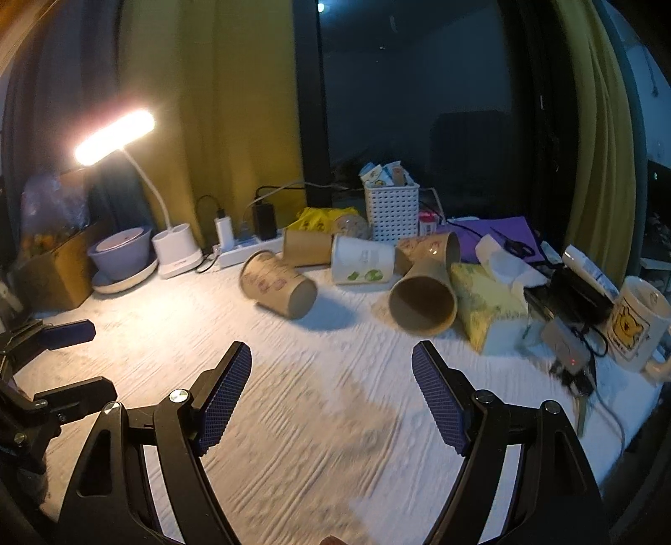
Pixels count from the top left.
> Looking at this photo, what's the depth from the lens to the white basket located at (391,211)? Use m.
0.457 meters
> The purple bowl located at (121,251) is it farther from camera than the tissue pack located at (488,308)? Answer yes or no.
yes
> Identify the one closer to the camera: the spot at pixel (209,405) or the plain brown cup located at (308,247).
the spot at pixel (209,405)
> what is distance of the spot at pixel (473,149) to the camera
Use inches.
25.8 inches
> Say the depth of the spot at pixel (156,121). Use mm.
345 millimeters
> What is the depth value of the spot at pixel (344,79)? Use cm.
47.3 centimeters
